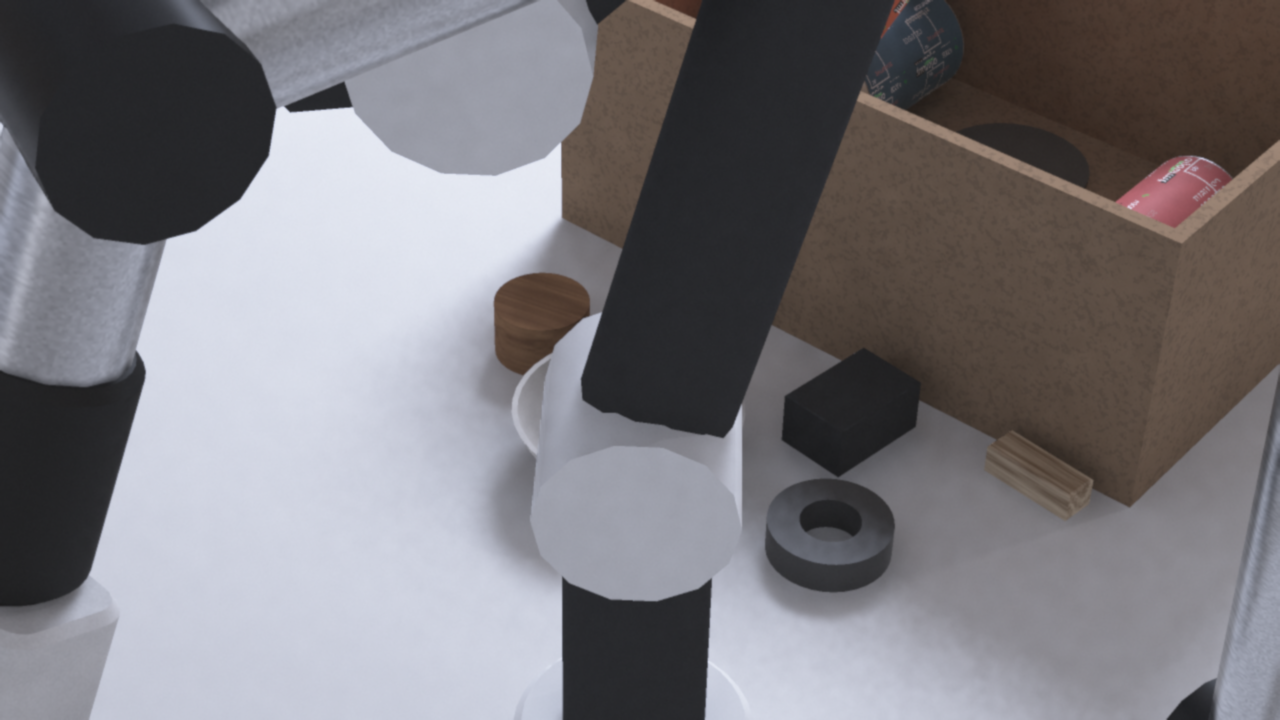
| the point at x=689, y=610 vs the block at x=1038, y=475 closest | The point at x=689, y=610. |
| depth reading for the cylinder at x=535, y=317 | 1.3 m. |
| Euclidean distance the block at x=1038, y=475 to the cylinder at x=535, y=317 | 0.3 m. |
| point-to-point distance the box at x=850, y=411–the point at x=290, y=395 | 0.3 m. |
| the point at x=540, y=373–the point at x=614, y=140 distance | 0.2 m. |
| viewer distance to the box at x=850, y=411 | 1.2 m. |
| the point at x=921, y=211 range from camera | 1.2 m. |
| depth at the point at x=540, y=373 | 1.3 m. |
